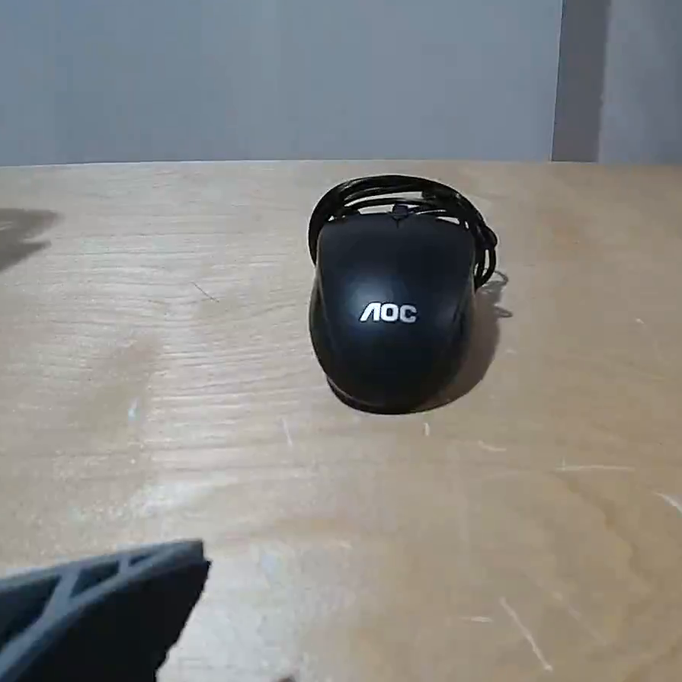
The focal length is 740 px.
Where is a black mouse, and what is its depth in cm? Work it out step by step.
Pixel: (399, 244)
Opposite edges: (312, 294), (475, 294)
Size in the image = 475 - 312 = 163 px
Physical size ≈ 5.4 cm
Distance = focal length * physical size / size in the image = 740 * 5.4 / 163 = 24.5 cm
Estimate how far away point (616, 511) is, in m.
0.19
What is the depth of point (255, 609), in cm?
15.6
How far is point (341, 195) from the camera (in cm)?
29.8
